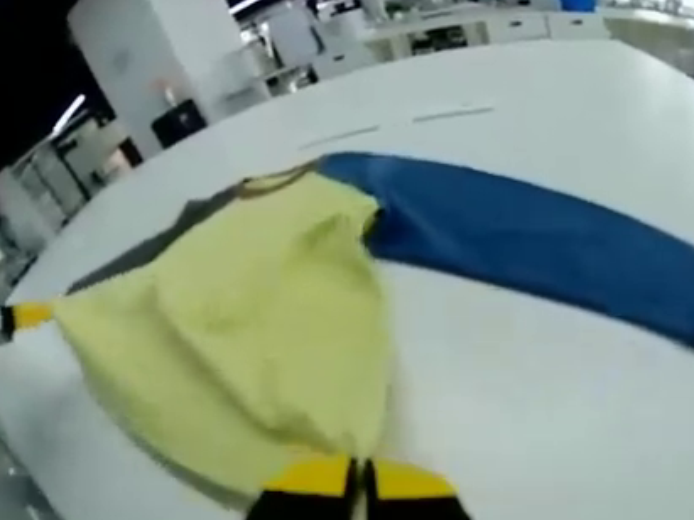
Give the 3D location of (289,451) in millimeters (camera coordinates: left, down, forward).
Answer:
(24, 78, 129)

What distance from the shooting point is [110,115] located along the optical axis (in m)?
2.578

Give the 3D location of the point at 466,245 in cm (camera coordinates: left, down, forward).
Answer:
(-8.4, -1.1, 23.9)

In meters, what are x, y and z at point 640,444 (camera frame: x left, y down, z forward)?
(-0.131, 0.079, 0.100)

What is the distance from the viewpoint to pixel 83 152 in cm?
453.5

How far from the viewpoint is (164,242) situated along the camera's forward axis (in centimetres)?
46.8

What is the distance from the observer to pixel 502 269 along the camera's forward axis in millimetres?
211

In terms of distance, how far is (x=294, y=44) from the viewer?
214.9 cm

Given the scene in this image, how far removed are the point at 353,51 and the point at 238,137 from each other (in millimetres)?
1706

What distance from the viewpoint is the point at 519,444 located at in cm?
12.9

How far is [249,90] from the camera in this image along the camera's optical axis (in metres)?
2.659

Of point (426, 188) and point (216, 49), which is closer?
point (426, 188)

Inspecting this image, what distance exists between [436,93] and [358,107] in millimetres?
149

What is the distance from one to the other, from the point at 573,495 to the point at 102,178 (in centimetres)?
647.7

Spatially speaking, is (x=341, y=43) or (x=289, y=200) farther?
(x=341, y=43)

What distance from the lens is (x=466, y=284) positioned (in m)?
0.215

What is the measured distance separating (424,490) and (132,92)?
3.343 m

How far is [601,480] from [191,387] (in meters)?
0.202

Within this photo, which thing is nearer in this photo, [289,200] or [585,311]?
[585,311]

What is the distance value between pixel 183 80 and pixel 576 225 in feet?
9.498

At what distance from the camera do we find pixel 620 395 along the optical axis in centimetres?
12.2

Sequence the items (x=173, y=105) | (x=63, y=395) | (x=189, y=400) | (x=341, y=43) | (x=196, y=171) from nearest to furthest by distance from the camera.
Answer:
1. (x=189, y=400)
2. (x=63, y=395)
3. (x=196, y=171)
4. (x=341, y=43)
5. (x=173, y=105)

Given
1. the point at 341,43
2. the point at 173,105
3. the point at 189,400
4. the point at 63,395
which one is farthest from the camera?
the point at 173,105
